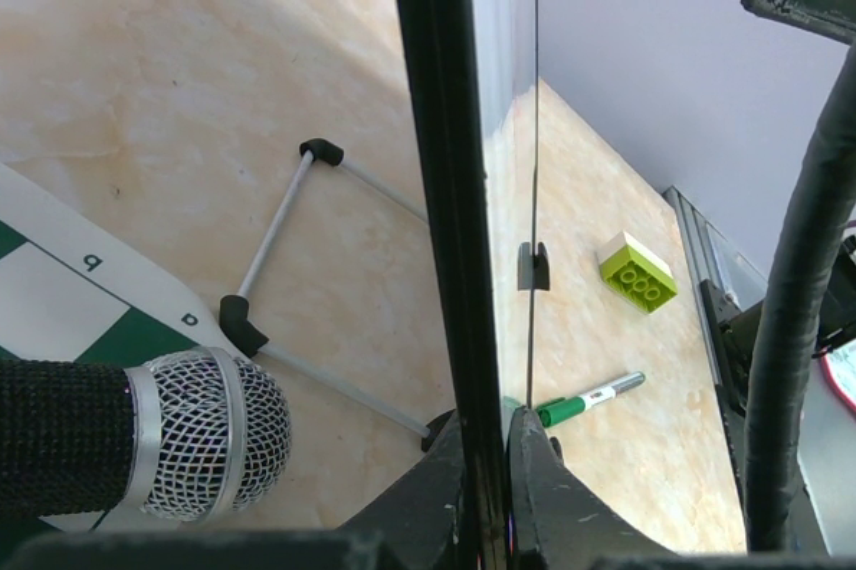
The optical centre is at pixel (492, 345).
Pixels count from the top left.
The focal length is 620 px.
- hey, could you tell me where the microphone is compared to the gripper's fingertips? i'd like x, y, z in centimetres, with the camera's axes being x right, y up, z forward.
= -10.9, -0.2, -1.0
